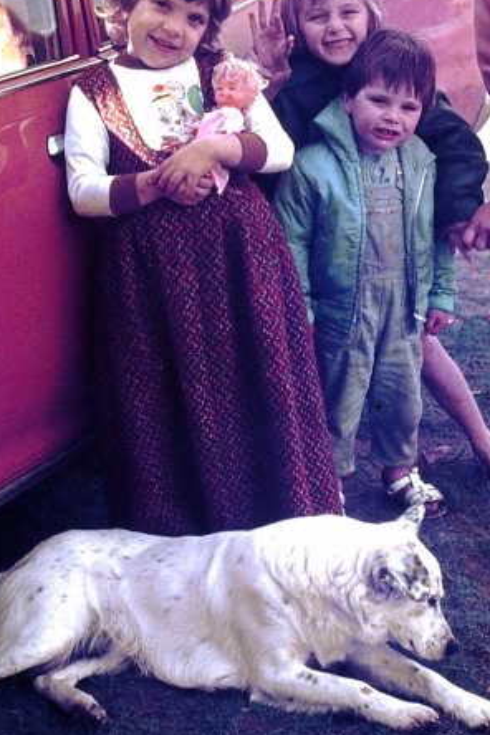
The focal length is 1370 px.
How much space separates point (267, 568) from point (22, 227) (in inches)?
42.4

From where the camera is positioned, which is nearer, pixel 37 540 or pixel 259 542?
pixel 259 542

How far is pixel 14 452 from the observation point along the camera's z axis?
3.75 metres

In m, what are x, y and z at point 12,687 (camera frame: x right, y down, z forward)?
(-0.60, 0.83, 3.56)

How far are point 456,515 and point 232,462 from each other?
0.85m

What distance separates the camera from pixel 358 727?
3.37 m

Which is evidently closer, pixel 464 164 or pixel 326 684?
pixel 326 684

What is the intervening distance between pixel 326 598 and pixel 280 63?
163 centimetres

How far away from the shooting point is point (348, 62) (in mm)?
4033

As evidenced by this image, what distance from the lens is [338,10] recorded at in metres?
3.98

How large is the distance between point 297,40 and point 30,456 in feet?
4.78

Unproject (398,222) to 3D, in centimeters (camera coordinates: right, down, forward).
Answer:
(46, -43, 407)

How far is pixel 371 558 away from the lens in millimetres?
3353

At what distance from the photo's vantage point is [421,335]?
427cm

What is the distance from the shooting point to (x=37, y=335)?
369 centimetres

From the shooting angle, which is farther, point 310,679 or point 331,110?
point 331,110

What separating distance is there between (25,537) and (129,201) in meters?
1.25

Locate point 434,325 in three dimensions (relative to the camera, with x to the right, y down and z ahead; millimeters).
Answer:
(593, -132, 4272)

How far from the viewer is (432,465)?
4.64 meters

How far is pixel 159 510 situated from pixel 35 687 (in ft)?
2.05

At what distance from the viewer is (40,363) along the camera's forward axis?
3.74m
